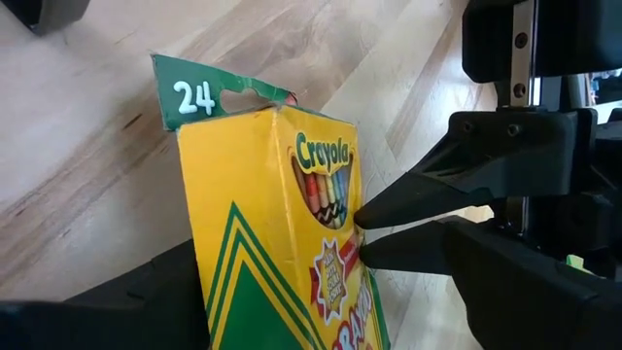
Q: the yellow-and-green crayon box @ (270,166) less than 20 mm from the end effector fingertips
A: no
